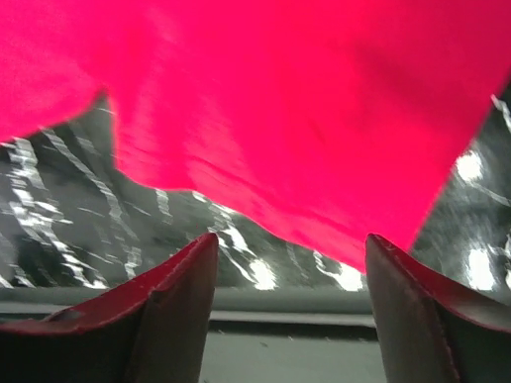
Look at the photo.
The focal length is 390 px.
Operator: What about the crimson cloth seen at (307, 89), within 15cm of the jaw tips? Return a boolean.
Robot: True
